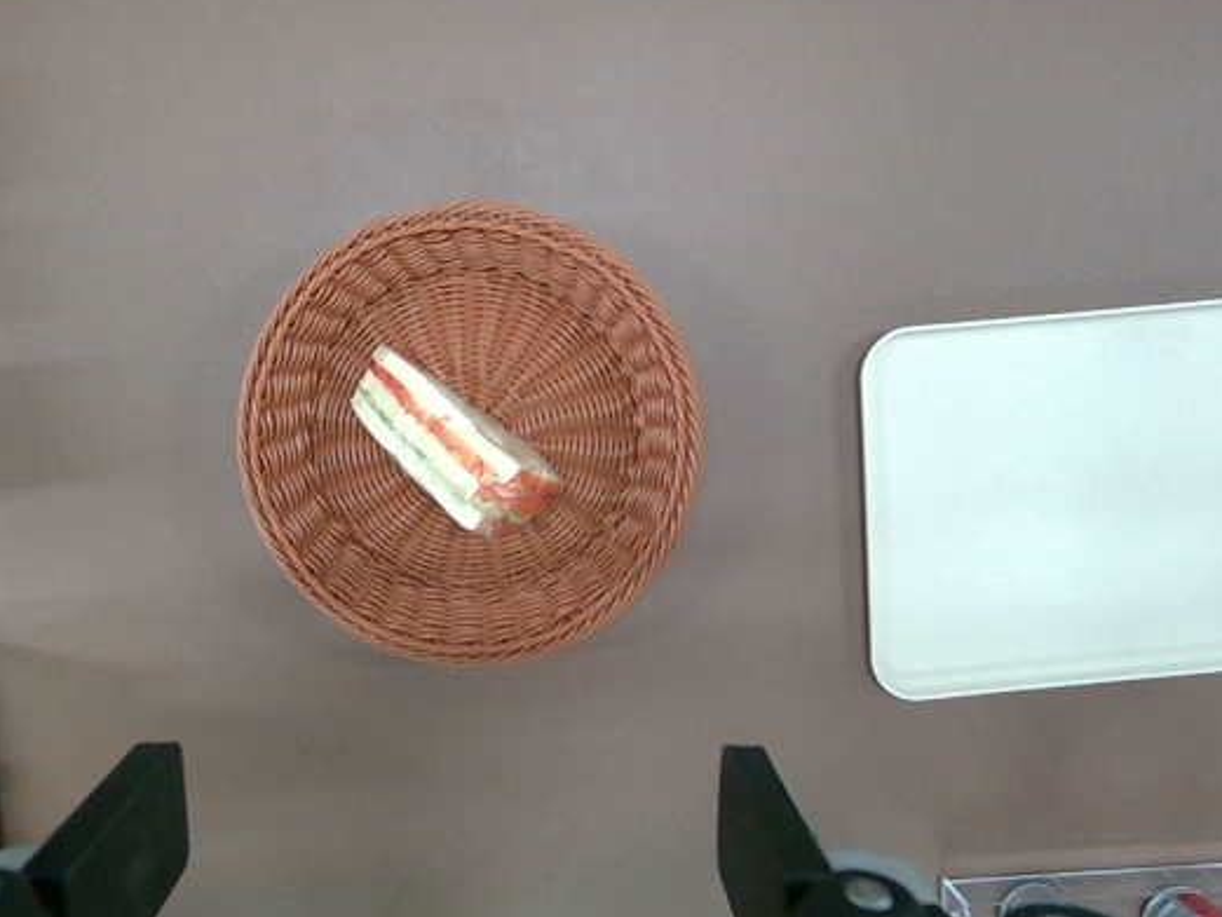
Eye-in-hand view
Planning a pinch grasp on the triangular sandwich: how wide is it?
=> 5.6 cm
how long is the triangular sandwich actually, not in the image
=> 14.2 cm
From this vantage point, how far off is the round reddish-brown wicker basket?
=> 60.2 cm
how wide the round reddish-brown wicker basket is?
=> 29.3 cm
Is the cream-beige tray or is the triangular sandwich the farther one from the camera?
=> The cream-beige tray
